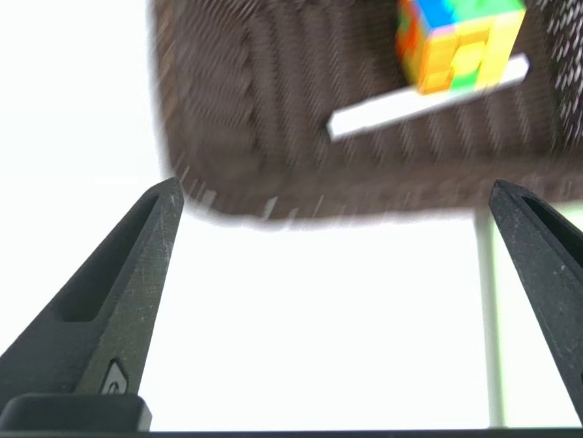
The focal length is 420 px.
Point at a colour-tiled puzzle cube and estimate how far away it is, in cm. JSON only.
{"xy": [462, 6], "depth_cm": 26.6}
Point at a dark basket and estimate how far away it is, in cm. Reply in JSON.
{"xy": [276, 55], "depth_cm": 32.2}
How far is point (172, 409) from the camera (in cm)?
30.1
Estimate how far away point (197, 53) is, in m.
0.25
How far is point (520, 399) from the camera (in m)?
0.30
